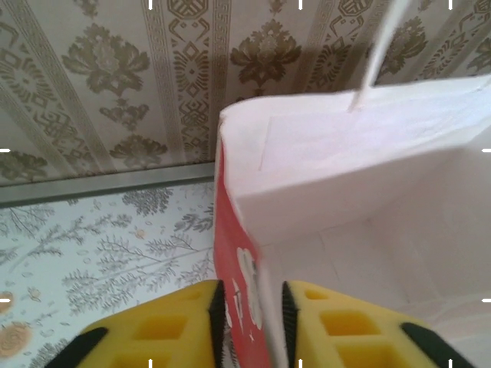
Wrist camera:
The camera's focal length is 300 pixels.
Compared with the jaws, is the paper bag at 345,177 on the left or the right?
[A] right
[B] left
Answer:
A
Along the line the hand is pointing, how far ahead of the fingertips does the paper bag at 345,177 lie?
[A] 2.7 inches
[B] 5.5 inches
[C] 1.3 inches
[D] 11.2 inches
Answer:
B
